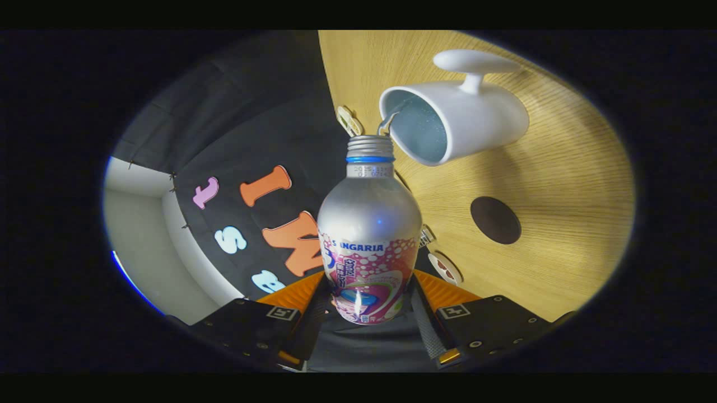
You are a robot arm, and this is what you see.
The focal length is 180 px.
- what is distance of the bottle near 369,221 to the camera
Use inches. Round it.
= 4
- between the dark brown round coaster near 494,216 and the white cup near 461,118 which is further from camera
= dark brown round coaster
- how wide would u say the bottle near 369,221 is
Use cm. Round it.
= 6
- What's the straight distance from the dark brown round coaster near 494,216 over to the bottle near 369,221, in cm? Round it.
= 20
